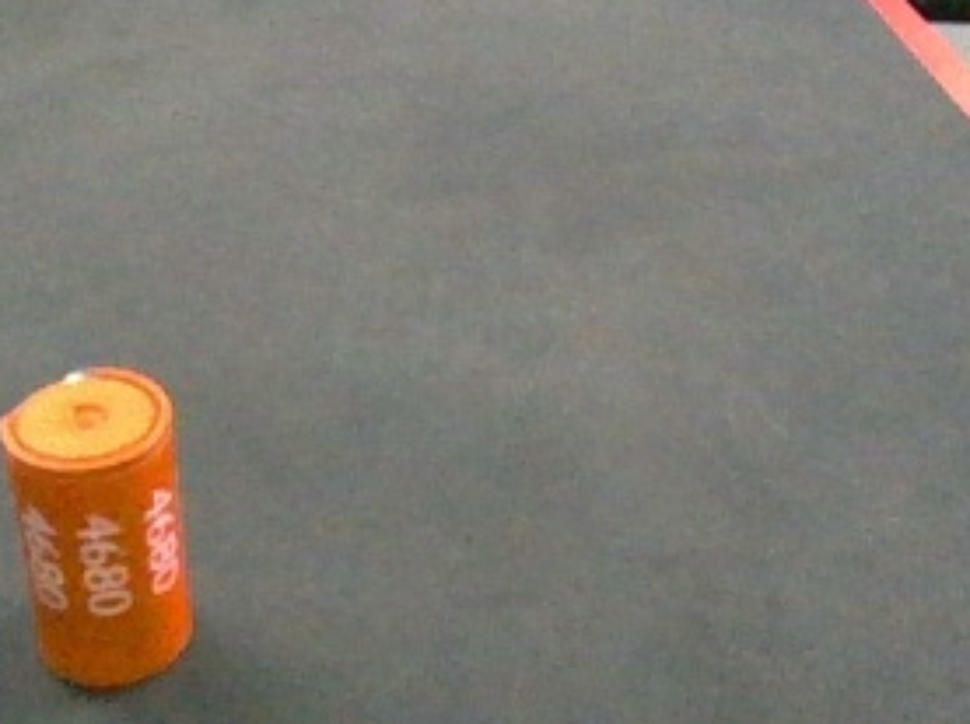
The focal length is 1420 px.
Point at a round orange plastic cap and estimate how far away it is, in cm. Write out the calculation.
Position in the image: (85, 421)
Edge pixels: (5, 421), (166, 421)
Span in the image = 166 − 5 = 161 px
Real span ≈ 4.2 cm
Depth = focal length × real span / span in the image = 1420 × 4.2 / 161 = 37.0 cm
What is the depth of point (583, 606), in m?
0.436
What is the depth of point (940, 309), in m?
0.616
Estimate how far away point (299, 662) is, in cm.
41.1
